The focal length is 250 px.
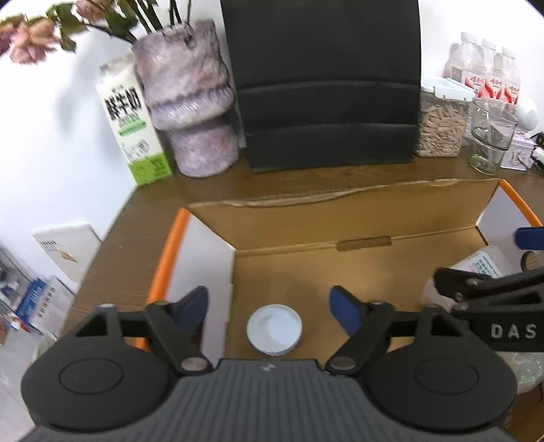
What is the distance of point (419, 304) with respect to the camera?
0.189 meters

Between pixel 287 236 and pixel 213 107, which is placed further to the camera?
pixel 213 107

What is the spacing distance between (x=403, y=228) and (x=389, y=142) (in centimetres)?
16.4

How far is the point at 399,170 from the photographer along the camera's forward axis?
1.116 ft

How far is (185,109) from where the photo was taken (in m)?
0.306

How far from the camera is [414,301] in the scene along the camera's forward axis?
0.192m

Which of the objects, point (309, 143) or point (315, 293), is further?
point (309, 143)

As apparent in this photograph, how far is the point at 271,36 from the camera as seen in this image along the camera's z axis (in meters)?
0.251

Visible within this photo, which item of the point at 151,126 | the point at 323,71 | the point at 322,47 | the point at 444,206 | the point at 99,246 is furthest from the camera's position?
the point at 151,126

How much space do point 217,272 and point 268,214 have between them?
0.228ft

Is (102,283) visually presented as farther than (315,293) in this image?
Yes

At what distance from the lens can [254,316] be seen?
0.631 feet

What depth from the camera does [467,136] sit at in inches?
12.23

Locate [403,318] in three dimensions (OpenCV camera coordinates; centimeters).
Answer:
(5.1, 3.5, 8.3)

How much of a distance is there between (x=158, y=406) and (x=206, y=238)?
190 mm

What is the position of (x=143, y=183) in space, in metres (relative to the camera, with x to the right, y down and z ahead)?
(-0.231, -0.081, 0.421)

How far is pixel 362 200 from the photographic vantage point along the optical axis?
213 millimetres

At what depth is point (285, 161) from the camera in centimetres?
36.7

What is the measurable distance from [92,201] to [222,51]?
0.556 meters

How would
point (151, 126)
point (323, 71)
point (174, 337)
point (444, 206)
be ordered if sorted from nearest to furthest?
point (174, 337), point (444, 206), point (323, 71), point (151, 126)

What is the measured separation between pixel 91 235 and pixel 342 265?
79.9 centimetres

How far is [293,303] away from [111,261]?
0.814 feet

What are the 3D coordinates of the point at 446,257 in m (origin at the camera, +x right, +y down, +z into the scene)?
(0.182, 0.031, 0.214)
